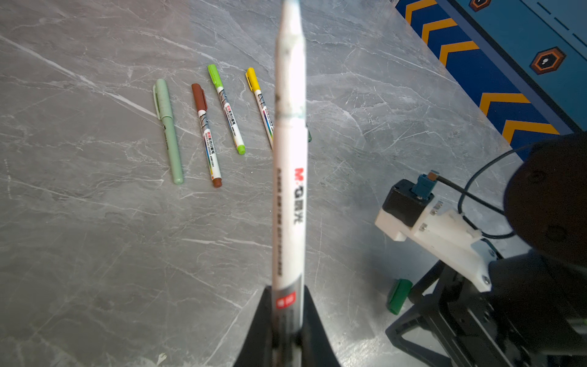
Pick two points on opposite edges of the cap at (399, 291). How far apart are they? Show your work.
Physical size ≈ 4.0 cm
Endpoints: (389, 311), (406, 279)
Size in the image = sqrt((406 - 389)^2 + (311 - 279)^2) = 36 px
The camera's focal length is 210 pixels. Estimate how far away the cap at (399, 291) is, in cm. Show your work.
Depth = focal length * physical size / size in the image = 210 * 4.0 / 36 = 23.3 cm
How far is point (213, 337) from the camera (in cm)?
18.3
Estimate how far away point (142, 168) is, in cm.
22.3
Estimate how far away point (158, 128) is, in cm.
24.6
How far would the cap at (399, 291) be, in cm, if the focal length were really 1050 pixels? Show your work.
Depth = focal length * physical size / size in the image = 1050 * 4.0 / 36 = 116.7 cm
